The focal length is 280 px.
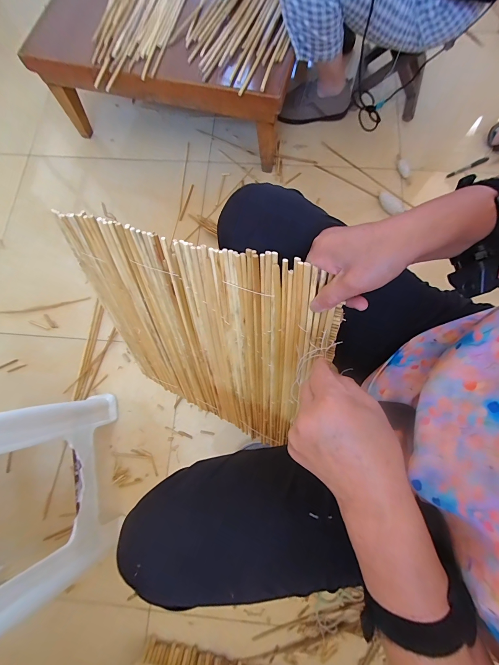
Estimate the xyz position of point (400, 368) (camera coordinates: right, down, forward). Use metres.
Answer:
(0.181, 0.043, 0.337)

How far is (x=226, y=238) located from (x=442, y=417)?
28.2cm

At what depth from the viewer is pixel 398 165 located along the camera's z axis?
2.804ft

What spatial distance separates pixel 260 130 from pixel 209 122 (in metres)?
0.260

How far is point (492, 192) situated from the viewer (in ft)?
0.774

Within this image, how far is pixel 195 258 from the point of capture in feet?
1.093

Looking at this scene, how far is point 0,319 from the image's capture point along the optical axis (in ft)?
2.563

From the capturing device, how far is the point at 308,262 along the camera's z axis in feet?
0.889

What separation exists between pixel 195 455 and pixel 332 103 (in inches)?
42.66

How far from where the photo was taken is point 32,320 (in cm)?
78.1

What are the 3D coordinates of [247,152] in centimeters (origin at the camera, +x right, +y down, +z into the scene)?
(-0.7, -56.6, 88.5)

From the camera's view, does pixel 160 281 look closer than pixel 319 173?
Yes

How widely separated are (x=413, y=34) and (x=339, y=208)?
1.279 feet

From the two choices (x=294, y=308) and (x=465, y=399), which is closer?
(x=465, y=399)

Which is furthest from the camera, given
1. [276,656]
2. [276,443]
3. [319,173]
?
[319,173]

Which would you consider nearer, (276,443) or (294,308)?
(294,308)

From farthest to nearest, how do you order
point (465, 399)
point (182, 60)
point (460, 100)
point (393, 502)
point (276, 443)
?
point (460, 100)
point (182, 60)
point (276, 443)
point (465, 399)
point (393, 502)

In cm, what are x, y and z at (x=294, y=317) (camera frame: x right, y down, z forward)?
(5.0, -1.7, 31.7)

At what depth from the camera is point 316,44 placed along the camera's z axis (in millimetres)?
657

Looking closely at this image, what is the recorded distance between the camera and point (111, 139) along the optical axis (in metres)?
0.914

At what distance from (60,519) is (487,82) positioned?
1.961 meters

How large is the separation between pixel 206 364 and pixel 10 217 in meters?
0.855

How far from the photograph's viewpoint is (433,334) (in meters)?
0.344
